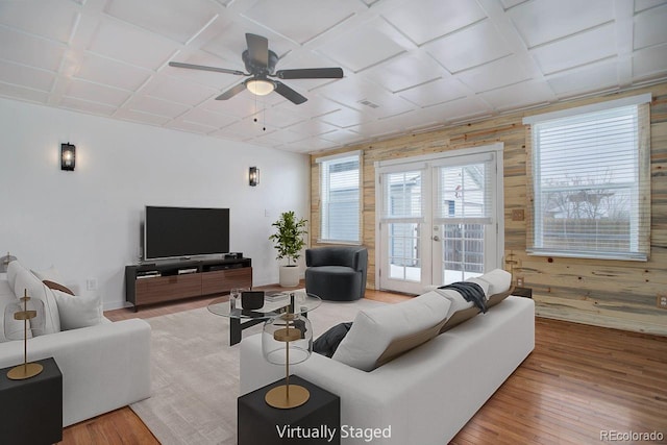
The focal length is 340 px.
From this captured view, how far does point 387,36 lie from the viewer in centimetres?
265

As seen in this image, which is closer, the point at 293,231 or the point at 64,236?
the point at 64,236

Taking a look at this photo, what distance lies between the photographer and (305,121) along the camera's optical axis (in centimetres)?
479

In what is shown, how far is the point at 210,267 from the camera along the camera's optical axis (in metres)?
5.27

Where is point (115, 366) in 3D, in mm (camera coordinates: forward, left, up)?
(2092, 1327, -874)

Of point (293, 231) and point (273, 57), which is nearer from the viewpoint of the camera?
point (273, 57)

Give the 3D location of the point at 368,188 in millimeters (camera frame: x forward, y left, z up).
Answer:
(6078, -617, 607)

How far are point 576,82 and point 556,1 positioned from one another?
1.66 meters

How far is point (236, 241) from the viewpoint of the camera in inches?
235

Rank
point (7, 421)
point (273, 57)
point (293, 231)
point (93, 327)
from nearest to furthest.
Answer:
point (7, 421) → point (93, 327) → point (273, 57) → point (293, 231)

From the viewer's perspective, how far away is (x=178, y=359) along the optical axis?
2.92 meters

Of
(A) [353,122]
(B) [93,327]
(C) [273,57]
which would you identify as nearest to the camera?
(B) [93,327]

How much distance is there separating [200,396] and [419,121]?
4172 mm

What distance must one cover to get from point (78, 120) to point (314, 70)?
141 inches

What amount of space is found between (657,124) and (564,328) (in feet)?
7.59

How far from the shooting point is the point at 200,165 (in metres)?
5.52

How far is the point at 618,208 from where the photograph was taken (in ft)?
12.2

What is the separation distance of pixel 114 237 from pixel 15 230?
1.00m

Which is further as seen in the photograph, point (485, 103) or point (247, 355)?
point (485, 103)

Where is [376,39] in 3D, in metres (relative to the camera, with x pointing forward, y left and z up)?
(2.68, -0.34, 1.43)

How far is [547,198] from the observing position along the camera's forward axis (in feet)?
13.7

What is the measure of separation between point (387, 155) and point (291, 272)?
2.65 meters

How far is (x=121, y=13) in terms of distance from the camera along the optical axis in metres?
2.34
